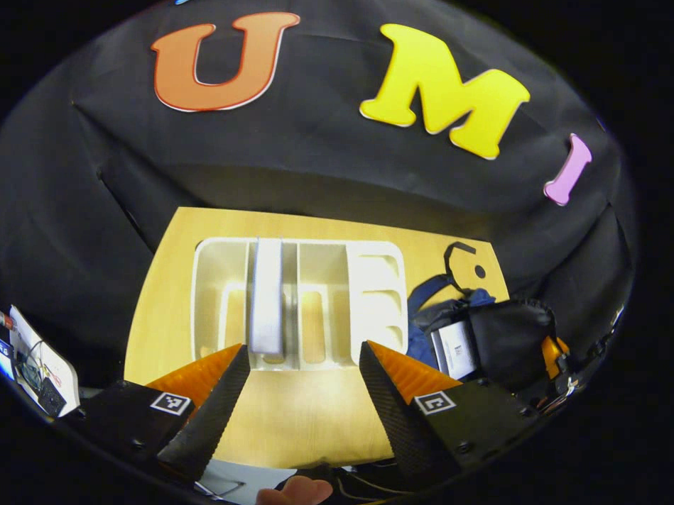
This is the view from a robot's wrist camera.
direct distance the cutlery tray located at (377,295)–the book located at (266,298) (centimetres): 18.3
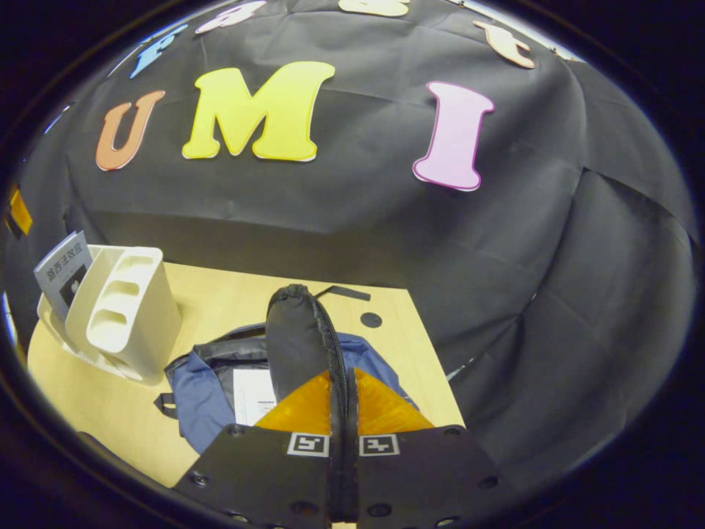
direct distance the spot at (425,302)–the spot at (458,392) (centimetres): 53.5
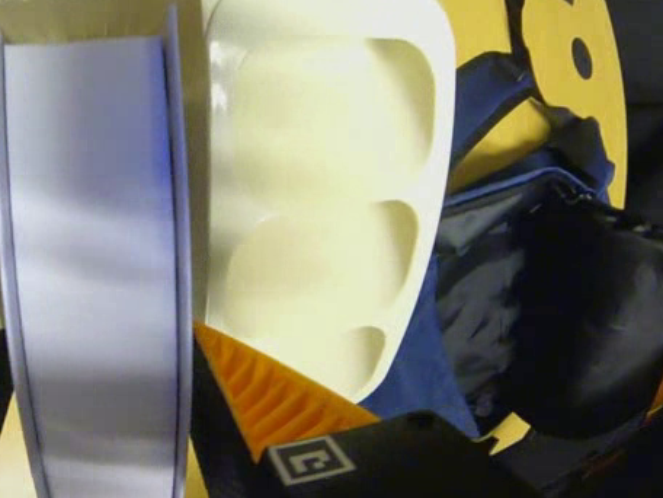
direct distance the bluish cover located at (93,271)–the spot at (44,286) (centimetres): 1.1
